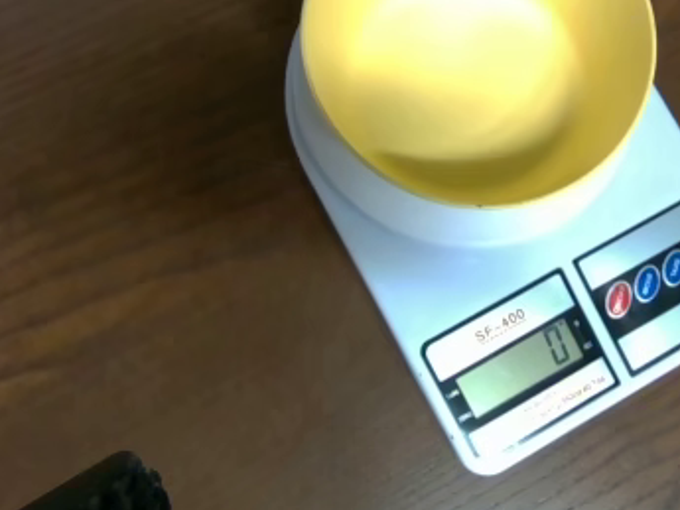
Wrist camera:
What's the range from the camera to the spot at column 154, row 140 in inches? Roughly 12 inches.
Tell me how far into the scene the spot at column 550, row 63 sits, measured from the camera. I need it in inches. Roughly 10 inches.
Has the spot at column 239, row 398 got more than 5.6 inches of space between it and the camera? Answer yes or no. Yes.
How far is the spot at column 292, row 95 from me, looking through this camera in inches? Roughly 11 inches.
What's the distance to the spot at column 198, row 467 from the camera position in inches? Roughly 11 inches.
How far apart are the spot at column 239, row 398 and the spot at column 56, row 416 in real space, point to point in inches? Roughly 3 inches.
